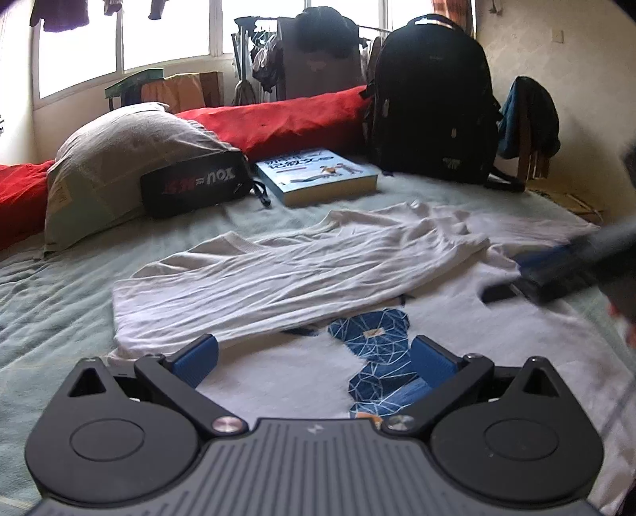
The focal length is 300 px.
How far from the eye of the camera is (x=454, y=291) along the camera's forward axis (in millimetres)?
267

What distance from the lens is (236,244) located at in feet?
1.162

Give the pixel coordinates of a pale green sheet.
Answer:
[60, 302]

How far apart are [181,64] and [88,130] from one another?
1.690 meters

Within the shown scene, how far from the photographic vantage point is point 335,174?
54.0 centimetres

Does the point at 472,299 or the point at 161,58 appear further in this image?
the point at 161,58

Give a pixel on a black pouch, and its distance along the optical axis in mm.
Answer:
(195,187), 483 mm

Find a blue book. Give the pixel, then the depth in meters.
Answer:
[318,175], 0.544 meters

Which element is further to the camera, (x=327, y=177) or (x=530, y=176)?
(x=530, y=176)

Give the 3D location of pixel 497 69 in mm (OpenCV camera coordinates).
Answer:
(1145, -1246, 1278)

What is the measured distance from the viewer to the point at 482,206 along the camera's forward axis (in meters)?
0.493

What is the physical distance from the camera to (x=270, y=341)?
0.223m

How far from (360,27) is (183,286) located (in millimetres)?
2009

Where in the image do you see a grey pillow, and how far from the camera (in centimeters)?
(119, 159), 45.2 centimeters

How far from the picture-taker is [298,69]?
148.3 centimetres

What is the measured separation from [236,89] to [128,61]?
99.7 cm

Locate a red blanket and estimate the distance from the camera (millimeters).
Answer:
[298,115], 796 millimeters

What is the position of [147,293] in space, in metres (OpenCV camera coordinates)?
(-0.177, 0.027, 0.278)

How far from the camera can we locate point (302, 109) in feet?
2.736

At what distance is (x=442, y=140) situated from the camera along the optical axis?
1.989 ft

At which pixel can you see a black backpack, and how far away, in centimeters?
[433, 99], 57.6 centimeters

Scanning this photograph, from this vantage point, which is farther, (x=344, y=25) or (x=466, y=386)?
(x=344, y=25)

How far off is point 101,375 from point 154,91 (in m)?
1.792
